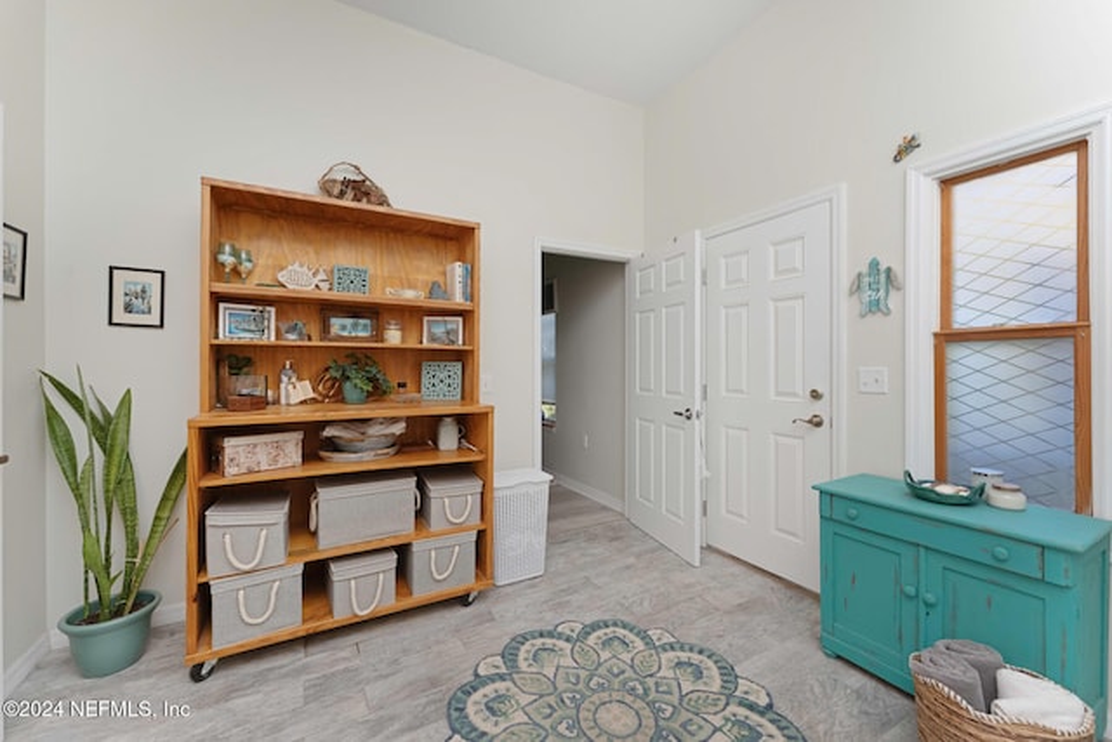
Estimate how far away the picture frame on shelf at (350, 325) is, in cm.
234.3
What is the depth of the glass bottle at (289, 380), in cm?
217.2
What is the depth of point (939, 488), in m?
1.622
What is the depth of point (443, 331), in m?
2.533
